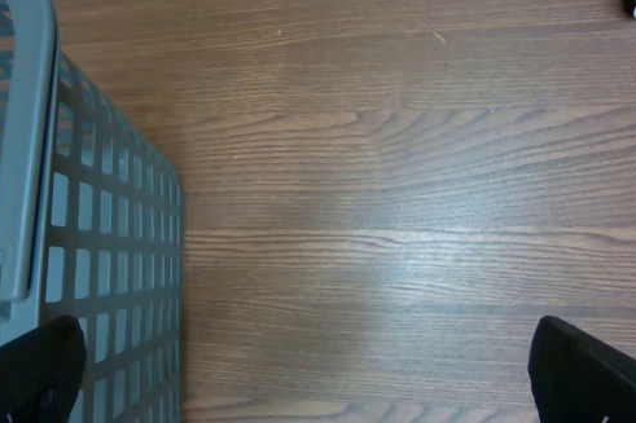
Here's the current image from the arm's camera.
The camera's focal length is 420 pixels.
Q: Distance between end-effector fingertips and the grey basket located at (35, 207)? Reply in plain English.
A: 0.123 m away.
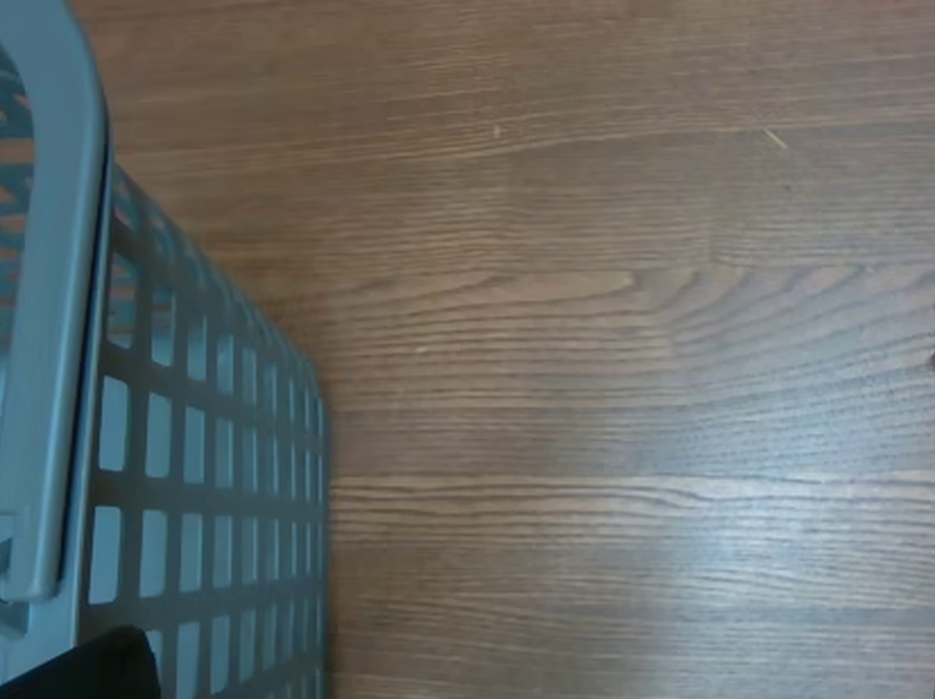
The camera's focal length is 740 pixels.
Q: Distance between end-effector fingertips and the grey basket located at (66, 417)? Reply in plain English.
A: 0.122 m away.
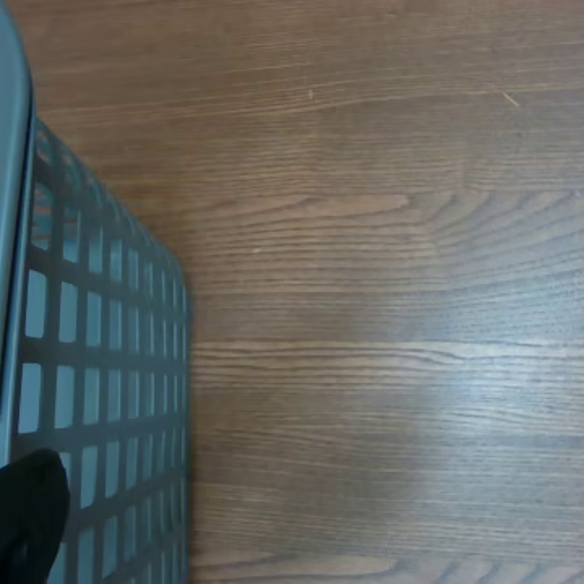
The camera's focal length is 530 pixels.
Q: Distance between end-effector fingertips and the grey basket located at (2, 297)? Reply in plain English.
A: 0.122 m away.
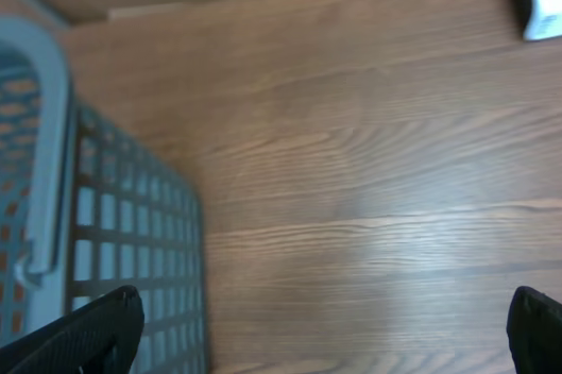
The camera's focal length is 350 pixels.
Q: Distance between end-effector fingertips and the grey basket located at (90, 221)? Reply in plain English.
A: 0.210 m away.
